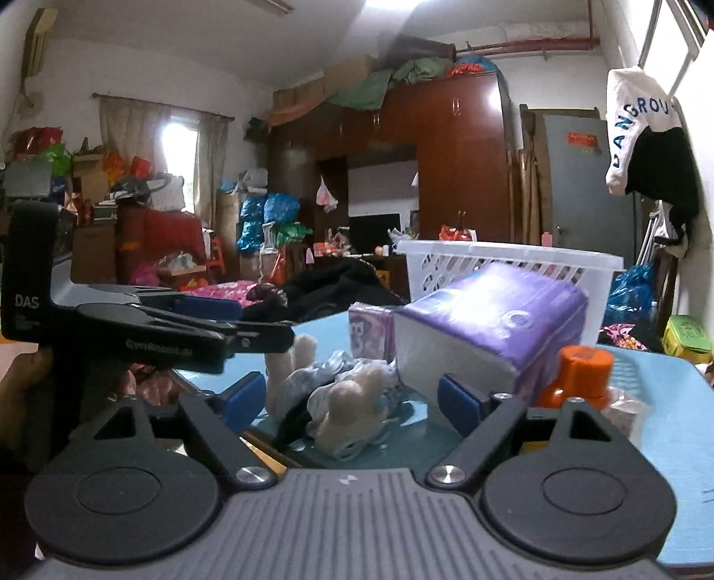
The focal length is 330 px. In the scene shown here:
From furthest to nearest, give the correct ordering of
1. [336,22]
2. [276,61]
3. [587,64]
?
[276,61] > [336,22] > [587,64]

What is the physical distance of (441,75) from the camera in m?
2.294

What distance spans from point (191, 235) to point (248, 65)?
223.1cm

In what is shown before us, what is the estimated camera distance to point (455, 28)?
2343mm

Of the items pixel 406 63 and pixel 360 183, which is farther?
pixel 360 183

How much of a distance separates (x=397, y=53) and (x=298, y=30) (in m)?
1.073

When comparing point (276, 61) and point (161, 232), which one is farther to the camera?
point (276, 61)

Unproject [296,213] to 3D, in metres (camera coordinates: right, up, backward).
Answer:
(-0.599, 0.890, -3.262)

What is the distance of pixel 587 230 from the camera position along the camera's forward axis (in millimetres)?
2094

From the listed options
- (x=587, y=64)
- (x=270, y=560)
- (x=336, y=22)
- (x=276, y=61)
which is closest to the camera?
(x=270, y=560)

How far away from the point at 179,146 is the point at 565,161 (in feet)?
12.177

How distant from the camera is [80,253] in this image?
78.42 inches

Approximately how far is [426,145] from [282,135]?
5.865ft

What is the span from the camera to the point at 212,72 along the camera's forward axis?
3026mm

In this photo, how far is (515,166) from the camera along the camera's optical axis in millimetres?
2270

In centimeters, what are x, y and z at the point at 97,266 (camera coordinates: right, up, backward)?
(-213.1, 29.3, -213.9)

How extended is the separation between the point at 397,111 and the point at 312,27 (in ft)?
4.479

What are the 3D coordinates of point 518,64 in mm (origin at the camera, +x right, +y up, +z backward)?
(1538, 2235, -2272)

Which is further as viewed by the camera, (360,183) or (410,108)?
(360,183)

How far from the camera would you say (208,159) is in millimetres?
3305

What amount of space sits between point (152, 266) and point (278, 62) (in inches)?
107.74

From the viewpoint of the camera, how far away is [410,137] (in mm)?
2568

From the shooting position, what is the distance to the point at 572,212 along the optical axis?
213.7cm
